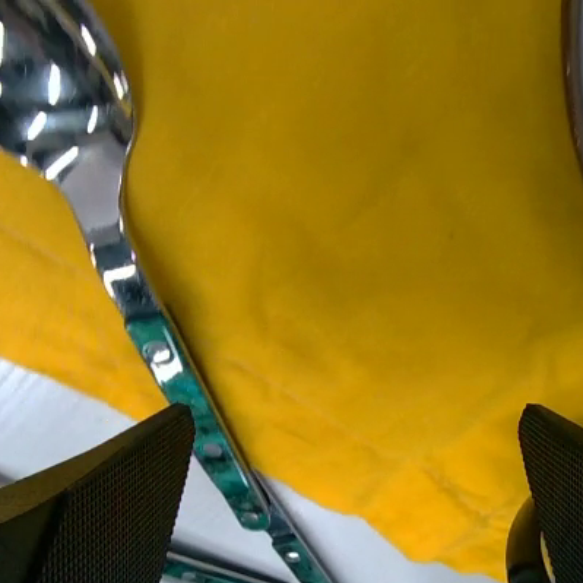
Which is closer, the spoon at [29, 72] or the yellow cloth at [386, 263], to the gripper fingertips? Tell me briefly. -> the yellow cloth
